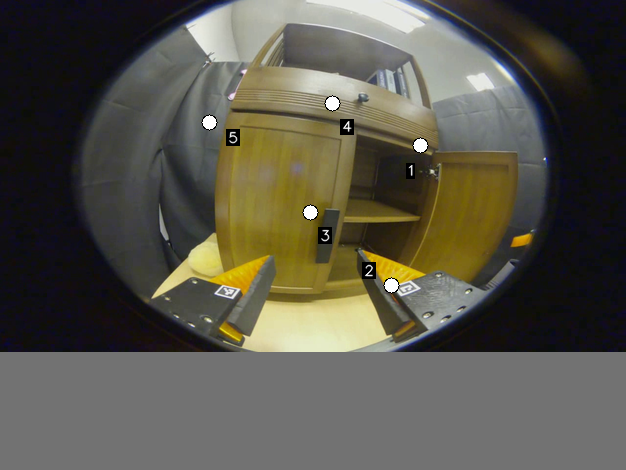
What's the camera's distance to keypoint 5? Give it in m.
0.746
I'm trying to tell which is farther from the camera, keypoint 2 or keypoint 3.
keypoint 3
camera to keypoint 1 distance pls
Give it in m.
0.380
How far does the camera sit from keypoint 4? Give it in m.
0.330
